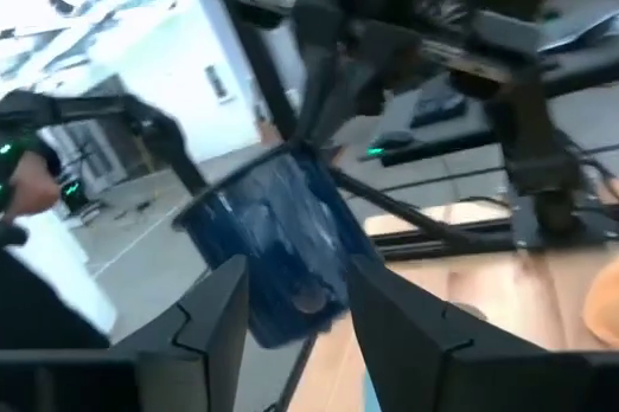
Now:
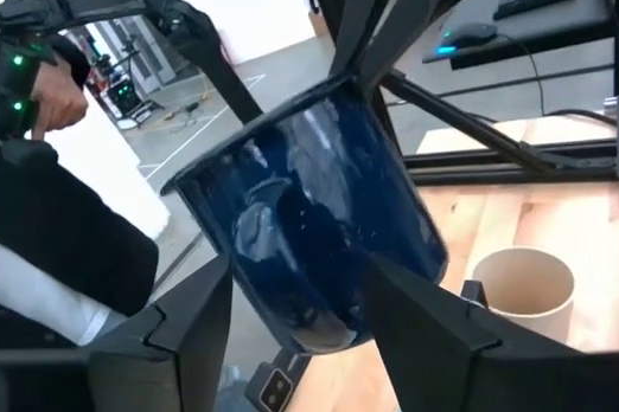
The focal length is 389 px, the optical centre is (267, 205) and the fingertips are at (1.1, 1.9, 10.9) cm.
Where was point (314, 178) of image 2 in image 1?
[287, 216]
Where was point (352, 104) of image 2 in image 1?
[308, 162]
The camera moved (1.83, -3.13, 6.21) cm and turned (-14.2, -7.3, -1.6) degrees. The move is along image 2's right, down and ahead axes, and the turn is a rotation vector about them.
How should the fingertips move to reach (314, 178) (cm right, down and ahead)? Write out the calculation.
Same point in image 1: (287, 216)
Lens distortion: small
Corrected for the turn = (287, 216) rotated by (14.2, 7.3, 1.6) degrees = (340, 119)
Shift in y = 119 - 178 = -59 px
Pixels from centre = 119 - 205 = -86 px
Depth = (focal length * move down - pixels from centre * move ahead) / shift = (389 * (-3.13) - (-86) * 6.21) / (-59) = (-1217.57 - (-534.06)) / (-59) = -683.51 / (-59) = 11.6 cm
Right of the camera = (x - centre x) * depth / focal length = (314 - 267) * 11.6 / 389 = 1.4 cm
Down from the camera = (y - centre y) * depth / focal length = (178 - 205) * 11.6 / 389 = -0.8 cm
From the fingertips = (right, down, depth) - fingertips = (1.4, -0.8, 11.6) - (1.1, 1.9, 10.9) = (0.3, -2.7, 0.7) cm
Would closing now pinch that exact spot? no
